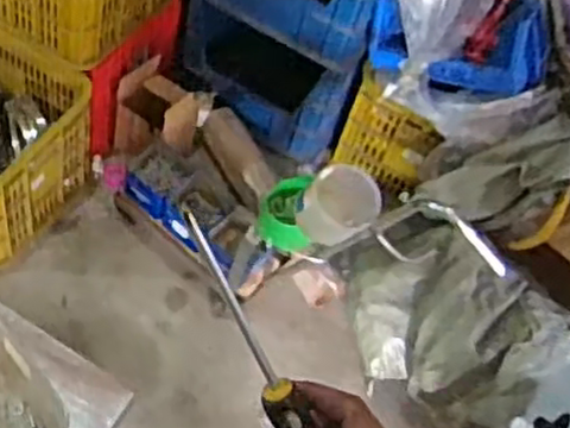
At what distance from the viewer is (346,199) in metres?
1.467

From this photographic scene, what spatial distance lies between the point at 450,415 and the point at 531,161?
511mm

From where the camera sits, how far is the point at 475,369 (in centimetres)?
166.0

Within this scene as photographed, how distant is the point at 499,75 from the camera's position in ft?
5.628

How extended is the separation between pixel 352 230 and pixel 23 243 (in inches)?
29.80

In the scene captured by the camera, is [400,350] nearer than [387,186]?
Yes

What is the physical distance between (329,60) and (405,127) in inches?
8.50

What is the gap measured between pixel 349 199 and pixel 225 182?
1.774 ft

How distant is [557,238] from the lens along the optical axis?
184.1cm

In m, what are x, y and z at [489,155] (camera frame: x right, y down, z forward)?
(0.386, -0.112, 1.762)

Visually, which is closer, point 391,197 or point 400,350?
point 400,350

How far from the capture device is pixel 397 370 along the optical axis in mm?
1764

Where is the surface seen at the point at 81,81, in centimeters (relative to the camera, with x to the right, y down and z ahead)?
(-42.4, -27.8, 172.7)

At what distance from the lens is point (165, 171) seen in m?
1.862

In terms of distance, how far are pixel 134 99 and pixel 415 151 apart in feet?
2.034

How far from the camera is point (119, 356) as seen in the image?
1.738m

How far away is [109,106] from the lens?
187.5cm

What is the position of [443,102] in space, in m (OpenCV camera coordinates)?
(0.297, -0.214, 1.745)

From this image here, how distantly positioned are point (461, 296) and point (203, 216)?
0.538 m

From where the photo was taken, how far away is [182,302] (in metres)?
1.815

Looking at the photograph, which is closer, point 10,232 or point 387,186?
point 10,232
